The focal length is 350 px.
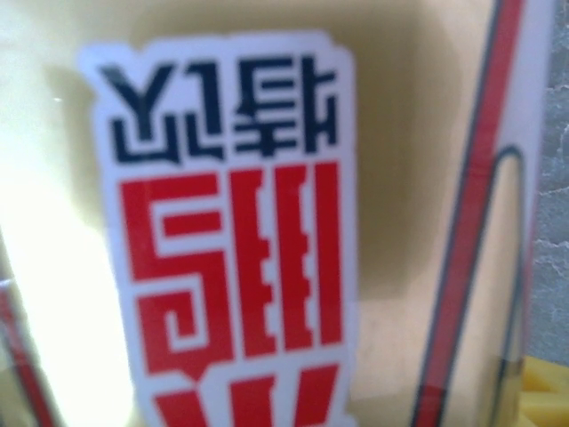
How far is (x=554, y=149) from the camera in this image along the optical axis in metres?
0.087

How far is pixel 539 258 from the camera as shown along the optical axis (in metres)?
0.092

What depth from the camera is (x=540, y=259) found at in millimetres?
92

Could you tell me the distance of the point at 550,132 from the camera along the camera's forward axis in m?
0.087

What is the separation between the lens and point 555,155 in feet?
0.287
